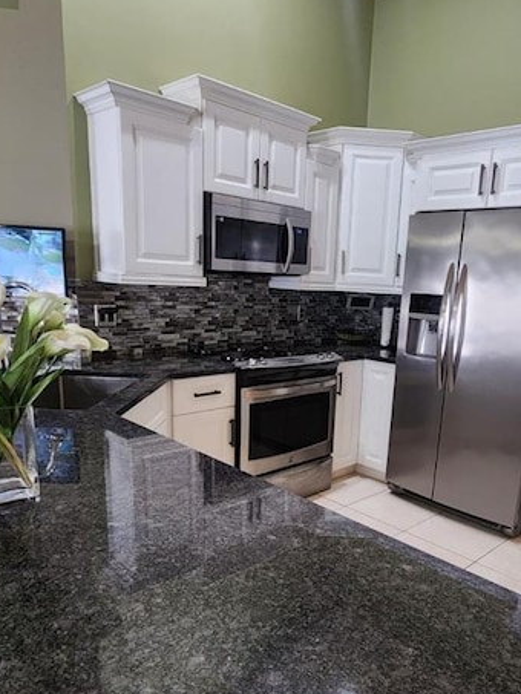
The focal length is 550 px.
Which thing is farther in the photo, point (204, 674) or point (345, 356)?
point (345, 356)

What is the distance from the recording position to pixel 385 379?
11.9ft

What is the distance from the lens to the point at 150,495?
115cm

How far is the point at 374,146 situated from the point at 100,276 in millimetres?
1949

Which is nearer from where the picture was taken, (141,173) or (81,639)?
(81,639)

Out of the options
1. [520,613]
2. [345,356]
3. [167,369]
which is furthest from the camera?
[345,356]

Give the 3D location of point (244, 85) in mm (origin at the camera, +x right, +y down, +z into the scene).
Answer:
(-70, -1631, 3748)

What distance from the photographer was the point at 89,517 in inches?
41.6

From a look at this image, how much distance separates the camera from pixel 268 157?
11.3 feet

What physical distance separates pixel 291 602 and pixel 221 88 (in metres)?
2.97

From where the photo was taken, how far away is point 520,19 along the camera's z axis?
11.6 ft

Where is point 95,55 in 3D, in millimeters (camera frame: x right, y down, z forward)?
(-809, -1452, 3120)

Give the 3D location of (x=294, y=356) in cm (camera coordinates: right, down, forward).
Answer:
(24, 8, 349)

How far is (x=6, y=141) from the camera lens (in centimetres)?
316

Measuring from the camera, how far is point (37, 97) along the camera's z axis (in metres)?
3.11

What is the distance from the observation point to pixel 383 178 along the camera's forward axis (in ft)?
12.2

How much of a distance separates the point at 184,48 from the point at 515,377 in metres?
2.66

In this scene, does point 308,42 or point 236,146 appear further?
point 308,42

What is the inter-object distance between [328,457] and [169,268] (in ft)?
5.14

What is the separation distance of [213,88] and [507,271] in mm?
1850

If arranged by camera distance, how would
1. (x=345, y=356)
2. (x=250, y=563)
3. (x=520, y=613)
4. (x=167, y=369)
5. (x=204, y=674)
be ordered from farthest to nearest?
(x=345, y=356)
(x=167, y=369)
(x=250, y=563)
(x=520, y=613)
(x=204, y=674)

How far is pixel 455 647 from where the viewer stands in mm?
665

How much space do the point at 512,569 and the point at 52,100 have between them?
132 inches
